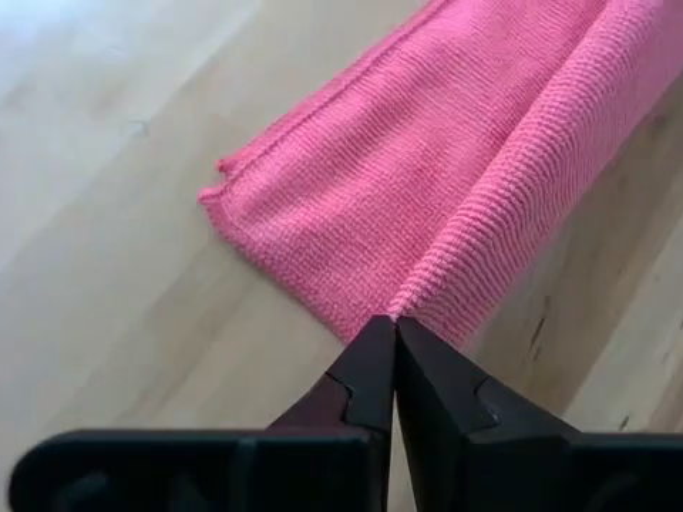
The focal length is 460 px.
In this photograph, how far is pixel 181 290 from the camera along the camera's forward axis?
0.156 m

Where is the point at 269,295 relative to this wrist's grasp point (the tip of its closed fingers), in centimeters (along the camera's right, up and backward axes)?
(-3.8, 0.7, -4.8)

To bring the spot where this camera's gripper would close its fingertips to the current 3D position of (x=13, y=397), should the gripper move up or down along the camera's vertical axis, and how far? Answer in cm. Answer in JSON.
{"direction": "down", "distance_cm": 2.4}

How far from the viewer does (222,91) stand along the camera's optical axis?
0.172 meters

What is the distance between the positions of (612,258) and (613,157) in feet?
0.132

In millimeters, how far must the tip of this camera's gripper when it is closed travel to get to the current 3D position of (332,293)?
48

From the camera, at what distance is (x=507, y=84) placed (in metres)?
0.171

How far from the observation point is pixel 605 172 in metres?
0.173

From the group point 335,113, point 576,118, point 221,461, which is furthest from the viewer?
point 335,113

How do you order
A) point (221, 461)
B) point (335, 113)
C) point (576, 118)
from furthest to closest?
point (335, 113) → point (576, 118) → point (221, 461)

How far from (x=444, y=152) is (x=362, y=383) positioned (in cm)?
11.5

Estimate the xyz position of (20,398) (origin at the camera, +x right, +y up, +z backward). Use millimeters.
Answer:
(-100, -45, -146)

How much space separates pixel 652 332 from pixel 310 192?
132 mm

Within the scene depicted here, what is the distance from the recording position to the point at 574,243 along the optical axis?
16.6cm

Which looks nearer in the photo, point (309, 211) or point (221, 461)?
point (221, 461)

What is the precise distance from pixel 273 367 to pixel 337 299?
3.1 centimetres

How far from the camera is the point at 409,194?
0.160 meters

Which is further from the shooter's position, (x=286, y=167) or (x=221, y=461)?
(x=286, y=167)

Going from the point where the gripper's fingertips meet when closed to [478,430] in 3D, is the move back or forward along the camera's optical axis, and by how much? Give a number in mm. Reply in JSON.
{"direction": "back", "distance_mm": 52}

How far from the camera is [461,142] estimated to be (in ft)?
0.543

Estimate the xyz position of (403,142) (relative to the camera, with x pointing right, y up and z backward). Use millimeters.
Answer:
(22, 41, -166)

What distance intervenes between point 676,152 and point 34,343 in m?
0.242

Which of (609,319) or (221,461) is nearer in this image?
(221,461)

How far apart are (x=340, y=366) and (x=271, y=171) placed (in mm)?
99

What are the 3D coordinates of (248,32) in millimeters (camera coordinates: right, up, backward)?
(-35, 86, -178)

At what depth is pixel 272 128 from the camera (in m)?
0.168

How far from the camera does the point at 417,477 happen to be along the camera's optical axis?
8.1cm
